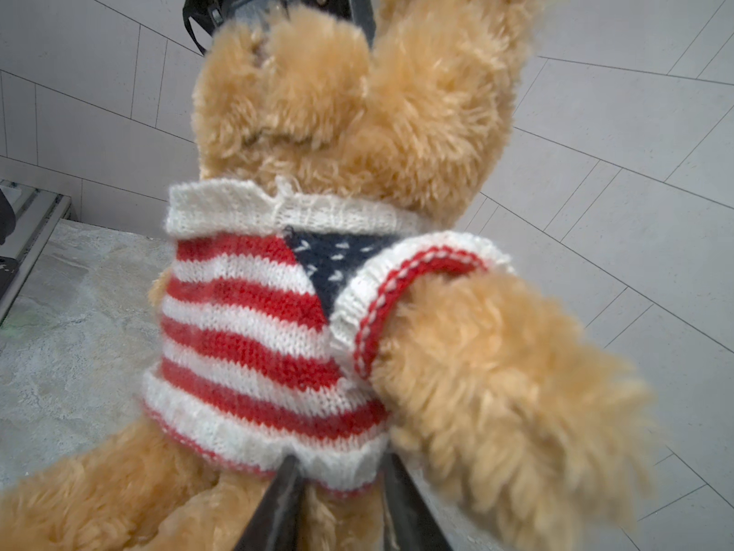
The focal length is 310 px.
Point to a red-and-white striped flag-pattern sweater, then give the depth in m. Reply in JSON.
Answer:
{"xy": [253, 334], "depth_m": 0.086}

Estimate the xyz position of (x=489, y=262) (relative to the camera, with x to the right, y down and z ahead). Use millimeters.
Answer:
(33, -3, 88)

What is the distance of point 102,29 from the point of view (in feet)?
1.47

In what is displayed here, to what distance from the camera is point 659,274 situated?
495 mm

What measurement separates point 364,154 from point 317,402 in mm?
67

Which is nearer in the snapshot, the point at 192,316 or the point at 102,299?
the point at 192,316

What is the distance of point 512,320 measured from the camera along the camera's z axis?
6.7 cm

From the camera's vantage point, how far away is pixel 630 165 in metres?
0.55

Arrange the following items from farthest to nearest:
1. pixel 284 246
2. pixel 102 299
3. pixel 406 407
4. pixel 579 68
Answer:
pixel 579 68 → pixel 102 299 → pixel 284 246 → pixel 406 407

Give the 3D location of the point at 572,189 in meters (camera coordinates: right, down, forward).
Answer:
(0.360, -0.140, 0.603)

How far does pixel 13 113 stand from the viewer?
440 millimetres

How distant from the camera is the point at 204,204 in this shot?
0.10 metres

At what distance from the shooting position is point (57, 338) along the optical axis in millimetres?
322

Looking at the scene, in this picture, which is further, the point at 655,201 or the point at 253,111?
the point at 655,201

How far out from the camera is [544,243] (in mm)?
622

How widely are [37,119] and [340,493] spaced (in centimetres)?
70.4

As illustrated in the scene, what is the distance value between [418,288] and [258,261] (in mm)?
47

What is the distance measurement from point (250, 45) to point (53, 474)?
0.522 ft
